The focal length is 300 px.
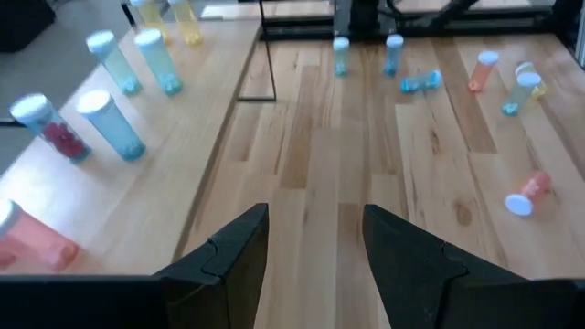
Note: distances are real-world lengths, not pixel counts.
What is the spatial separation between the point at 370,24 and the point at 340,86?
6.70 inches

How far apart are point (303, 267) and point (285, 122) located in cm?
24.0

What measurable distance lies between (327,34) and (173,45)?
0.344 metres

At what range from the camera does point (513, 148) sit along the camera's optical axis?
41.2 centimetres

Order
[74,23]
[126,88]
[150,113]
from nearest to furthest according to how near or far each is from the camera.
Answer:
[150,113] → [126,88] → [74,23]

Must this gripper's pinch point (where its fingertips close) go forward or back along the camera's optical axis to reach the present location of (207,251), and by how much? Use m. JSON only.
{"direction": "back", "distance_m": 0.042}

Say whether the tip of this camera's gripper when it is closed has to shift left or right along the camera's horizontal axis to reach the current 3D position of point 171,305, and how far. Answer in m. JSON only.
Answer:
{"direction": "left", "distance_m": 0.025}

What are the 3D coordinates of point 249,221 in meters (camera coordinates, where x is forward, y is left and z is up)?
(0.087, 0.013, -0.016)

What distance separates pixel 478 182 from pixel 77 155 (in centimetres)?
45.7

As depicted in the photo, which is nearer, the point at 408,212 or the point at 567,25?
the point at 408,212

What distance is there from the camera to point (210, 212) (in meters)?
0.396

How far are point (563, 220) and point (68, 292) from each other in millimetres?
464

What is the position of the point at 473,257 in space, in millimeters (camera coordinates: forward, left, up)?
(68, -41, -21)

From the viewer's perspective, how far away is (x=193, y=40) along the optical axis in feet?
1.239

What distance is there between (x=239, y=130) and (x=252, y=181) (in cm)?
10.7

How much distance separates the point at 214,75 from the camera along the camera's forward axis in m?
0.336

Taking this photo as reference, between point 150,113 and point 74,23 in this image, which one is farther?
point 74,23

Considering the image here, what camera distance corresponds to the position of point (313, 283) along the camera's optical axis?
0.328 metres

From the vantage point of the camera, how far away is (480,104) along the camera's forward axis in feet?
1.538

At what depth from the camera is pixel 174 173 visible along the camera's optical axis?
0.831 ft

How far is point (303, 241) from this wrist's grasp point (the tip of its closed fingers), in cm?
25.9

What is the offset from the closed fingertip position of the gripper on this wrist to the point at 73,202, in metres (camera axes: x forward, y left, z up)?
(0.135, 0.195, -0.011)

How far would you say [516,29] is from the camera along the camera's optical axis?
564 mm

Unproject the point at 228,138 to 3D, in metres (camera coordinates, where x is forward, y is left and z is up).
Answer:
(0.475, 0.105, 0.046)

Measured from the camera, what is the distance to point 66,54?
2.330 metres

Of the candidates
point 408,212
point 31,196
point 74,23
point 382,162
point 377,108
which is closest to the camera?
point 31,196

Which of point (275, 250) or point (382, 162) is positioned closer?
point (275, 250)
